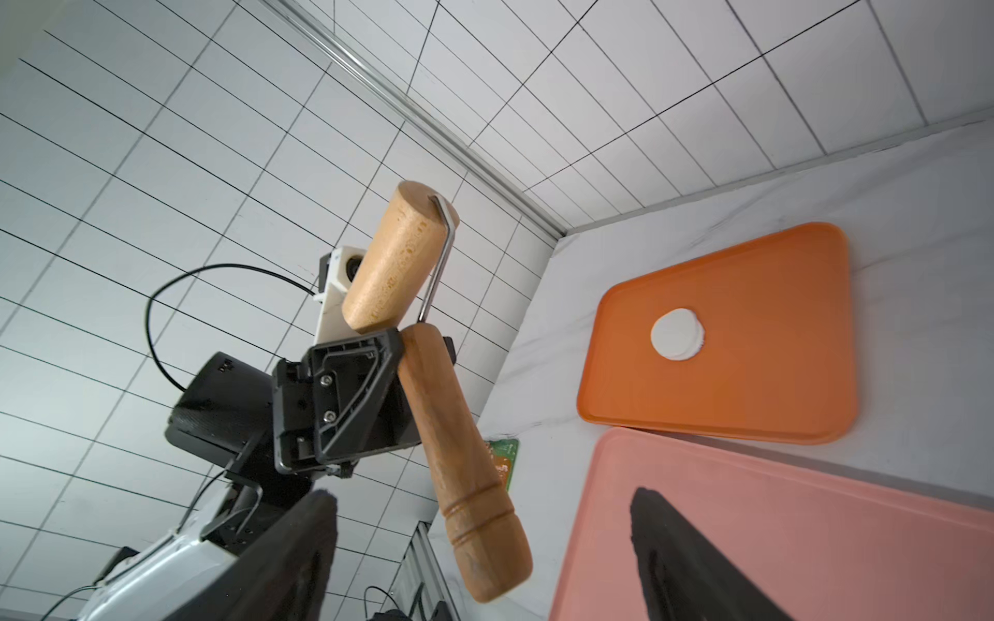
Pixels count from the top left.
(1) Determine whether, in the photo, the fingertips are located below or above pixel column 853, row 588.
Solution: Above
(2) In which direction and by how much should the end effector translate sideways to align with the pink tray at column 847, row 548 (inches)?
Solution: 10.5 inches to the right
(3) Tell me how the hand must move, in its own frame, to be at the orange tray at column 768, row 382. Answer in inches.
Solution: 11.2 inches to the right / 5.1 inches down / 8.8 inches forward
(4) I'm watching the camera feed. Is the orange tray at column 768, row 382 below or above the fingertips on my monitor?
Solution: Above
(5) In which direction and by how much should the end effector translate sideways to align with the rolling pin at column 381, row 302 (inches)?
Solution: 2.2 inches to the left
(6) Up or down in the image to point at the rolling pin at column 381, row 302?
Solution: Up
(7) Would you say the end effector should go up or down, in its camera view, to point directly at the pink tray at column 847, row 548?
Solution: Down
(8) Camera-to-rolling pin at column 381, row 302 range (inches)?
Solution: ~7.1 inches
